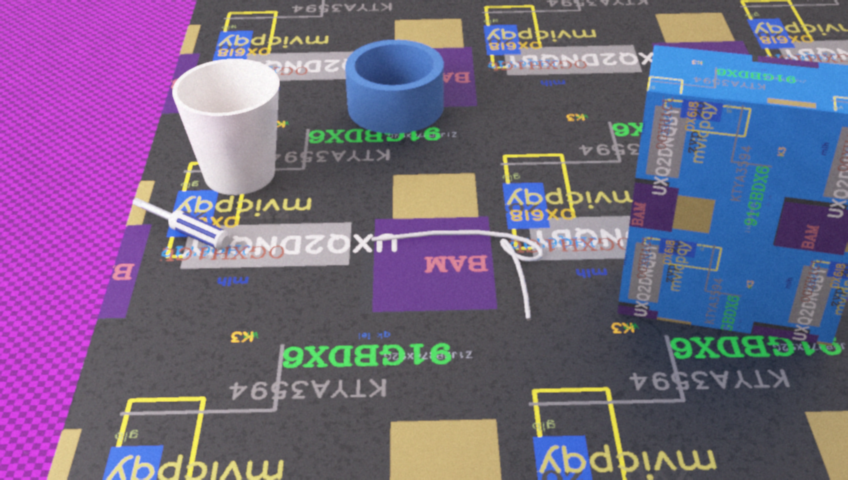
the screwdriver at <190, 226> observed depth (centimeters):
90
the surface at <32, 249> to the screwdriver at <190, 226> straight line (centimeters):
120
the surface at <673, 423> distance from viewpoint (centimeters):
74
nearer to lens (the cup at <234, 136> / the box at <741, 196>):
box
